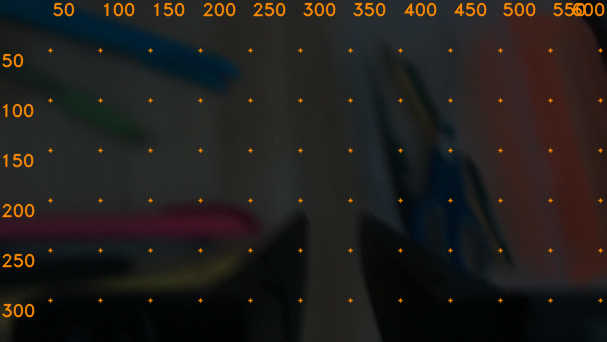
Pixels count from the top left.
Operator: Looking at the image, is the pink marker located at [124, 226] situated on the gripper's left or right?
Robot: Left
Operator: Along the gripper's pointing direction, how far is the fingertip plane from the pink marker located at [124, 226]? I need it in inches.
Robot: Around 1.3 inches
